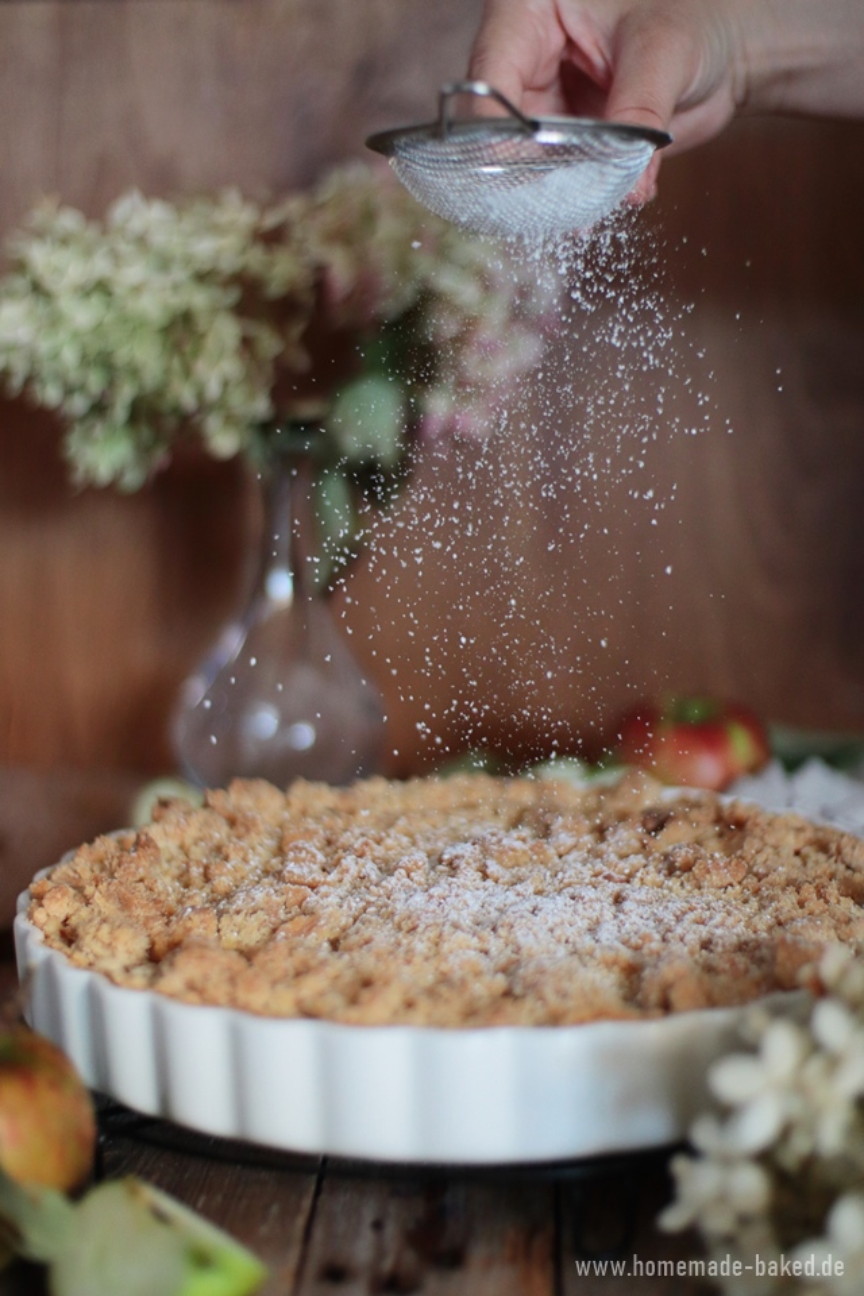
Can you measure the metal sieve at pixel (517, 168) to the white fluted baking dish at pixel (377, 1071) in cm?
32.1cm
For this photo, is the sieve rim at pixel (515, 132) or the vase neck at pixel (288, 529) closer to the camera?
The sieve rim
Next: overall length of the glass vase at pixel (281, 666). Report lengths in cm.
14.3cm
